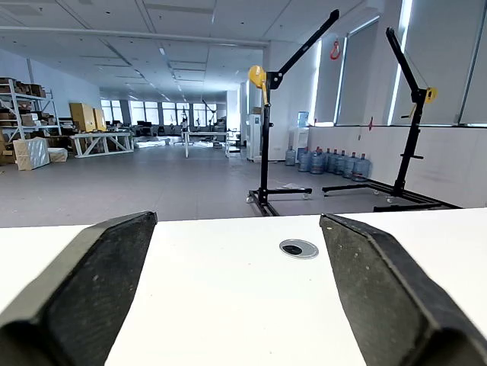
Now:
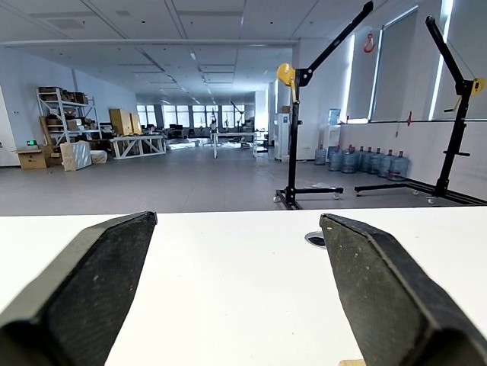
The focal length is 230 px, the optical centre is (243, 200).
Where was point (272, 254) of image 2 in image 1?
[248, 265]
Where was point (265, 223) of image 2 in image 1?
[240, 231]
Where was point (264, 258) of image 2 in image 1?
[240, 269]
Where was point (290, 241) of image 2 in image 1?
[265, 250]
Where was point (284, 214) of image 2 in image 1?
[259, 222]
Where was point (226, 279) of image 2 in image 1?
[203, 295]
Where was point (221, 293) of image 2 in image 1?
[198, 311]
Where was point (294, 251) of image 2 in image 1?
[269, 261]
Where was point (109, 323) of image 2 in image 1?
on the gripper
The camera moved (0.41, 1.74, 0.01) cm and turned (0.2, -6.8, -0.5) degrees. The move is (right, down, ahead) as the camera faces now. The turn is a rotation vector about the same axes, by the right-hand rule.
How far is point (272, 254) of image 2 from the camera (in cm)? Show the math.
In image 1: (248, 265)
Lens distortion: small
With the camera's turn undone = (248, 265) rotated by (-0.2, 6.8, 0.5) degrees = (275, 267)
Parallax in y = 267 - 254 = 13 px
Pixels from centre = 267 - 200 = 67 px
Depth = (focal length * move down - pixels from centre * move ahead) / parallax = (230 * 1.74 - 67 * 0.01) / 13 = (400.2 - 0.67) / 13 = 399.53 / 13 = 30.7 cm
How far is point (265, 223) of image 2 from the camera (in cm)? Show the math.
In image 1: (240, 231)
Lens distortion: small
With the camera's turn undone = (240, 231) rotated by (-0.2, 6.8, 0.5) degrees = (267, 232)
Parallax in y = 232 - 223 = 9 px, too small to triangulate
Depth by eye ≈ 40.8 cm
